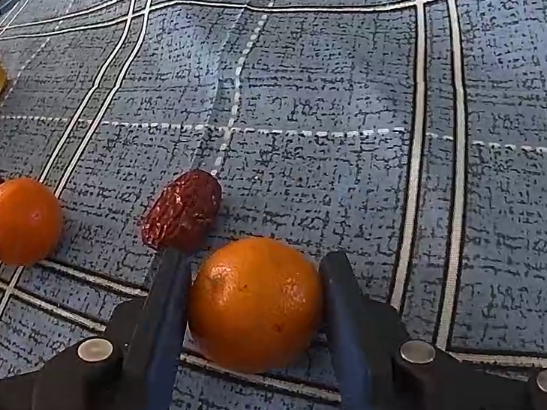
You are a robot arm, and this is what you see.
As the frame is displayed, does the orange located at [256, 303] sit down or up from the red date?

down

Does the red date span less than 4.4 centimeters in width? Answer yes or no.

yes

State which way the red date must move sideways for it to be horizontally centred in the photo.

right

